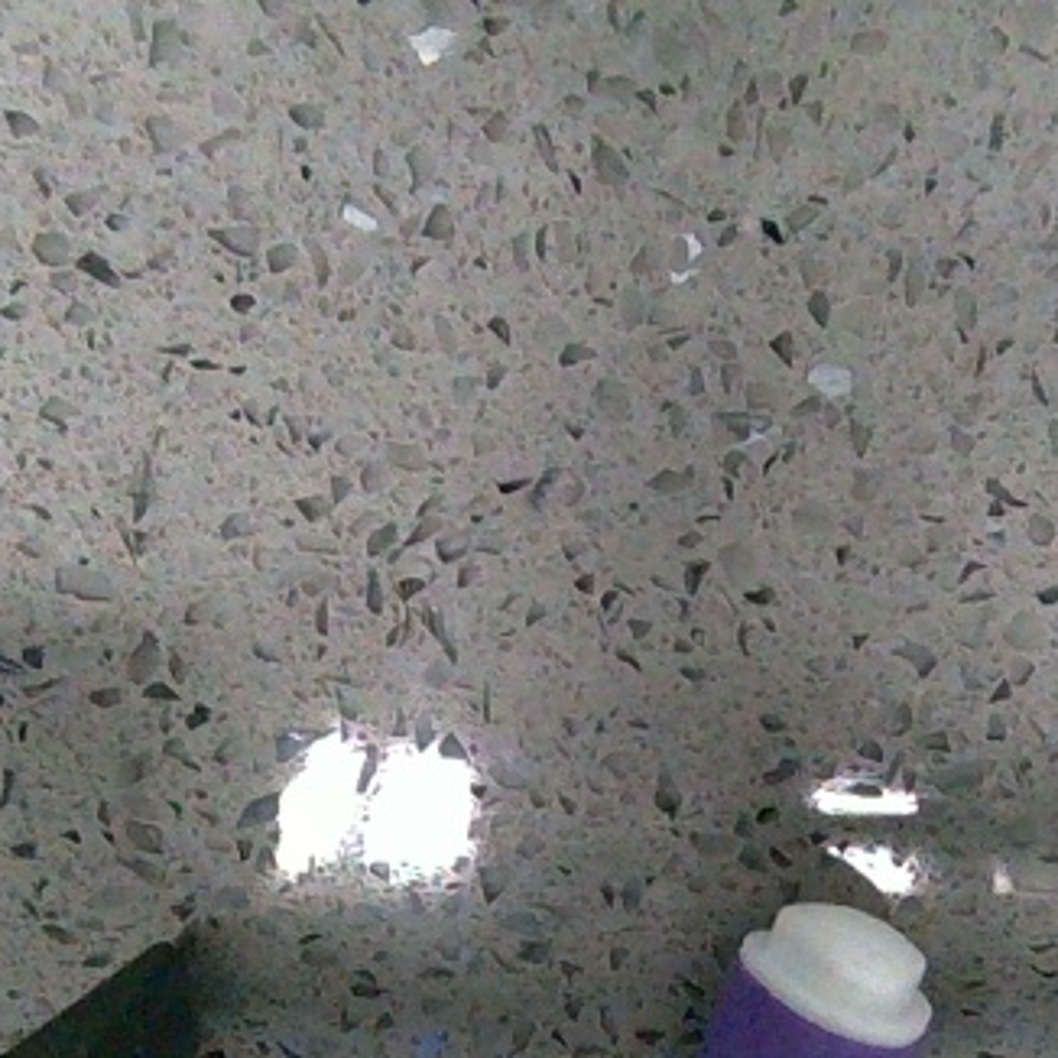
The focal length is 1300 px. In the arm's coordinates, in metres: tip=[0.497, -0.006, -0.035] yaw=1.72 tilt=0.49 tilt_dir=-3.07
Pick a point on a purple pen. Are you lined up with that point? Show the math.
Purple pen: pixel (819, 1020)
Going straight down, the gripper lands at: (712, 988)
Gap right in the image ≈ 0.007 m
Gap up in the image ≈ -0.001 m
Image right, in the arm's axes = (cos(yaw), sin(yaw)) = (cos(1.72), sin(1.72)) = (-0.149, 0.989)
Image up, in the arm's axes = (-sin(yaw), cos(yaw)) = (-0.989, -0.149)
Move = gap right × image right + gap up × image up = 0.007 × (-0.149, 0.989) + (-0.001) × (-0.989, -0.149) = (0.000, 0.007) m
Goal = tip + move = (0.497, -0.006) + (0.000, 0.007) = (0.497, 0.001) m
Length of the move = √(0.000² + 0.007²) = 0.007 m
Lined up (within 0.02 m)? 0.007 < 0.02, so yes
